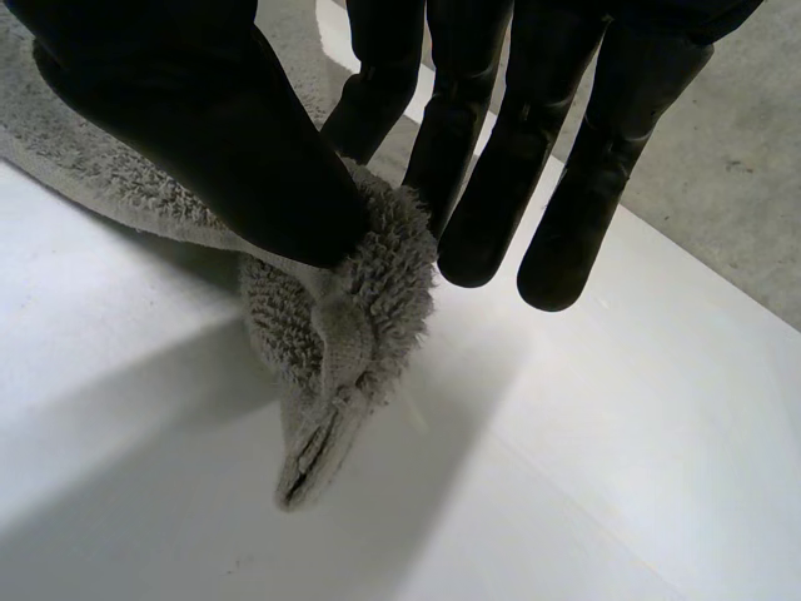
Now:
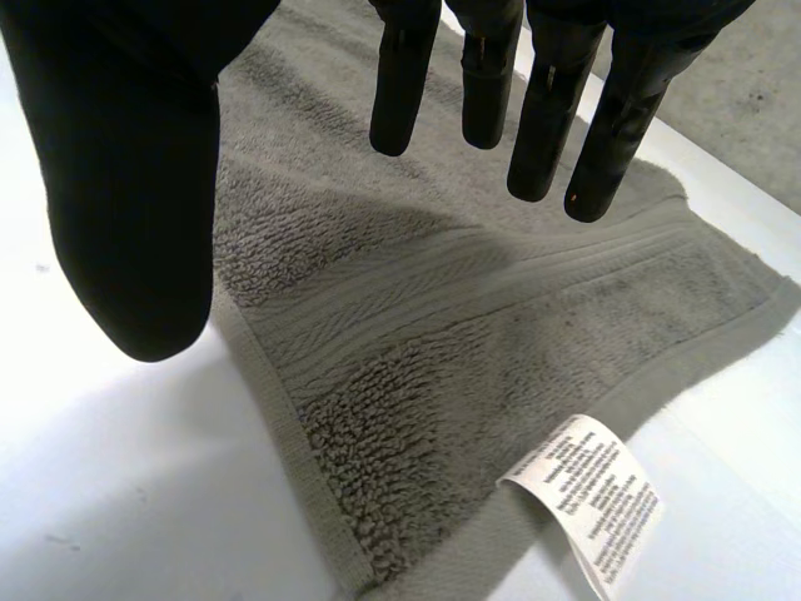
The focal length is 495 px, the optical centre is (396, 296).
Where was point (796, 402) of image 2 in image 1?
[597, 374]
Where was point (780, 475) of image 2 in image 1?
[574, 454]
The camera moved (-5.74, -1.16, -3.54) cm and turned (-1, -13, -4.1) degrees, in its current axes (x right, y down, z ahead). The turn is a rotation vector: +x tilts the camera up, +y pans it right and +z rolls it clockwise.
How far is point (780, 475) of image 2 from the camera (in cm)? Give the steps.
Match in image 1: (574, 454)
Lens distortion: small
Without the rotation = (574, 454) rotated by (1, 13, 4.1) degrees = (699, 480)
Parallax in x = 699 - 780 = -81 px
Pixels from centre = 699 - 396 = 303 px
Depth = (focal length · move right - pixels from centre · move ahead) / parallax = (495 · (-5.74) - 303 · (-3.54)) / (-81) = (-2841.3 - (-1072.62)) / (-81) = -1768.68 / (-81) = 21.8 cm
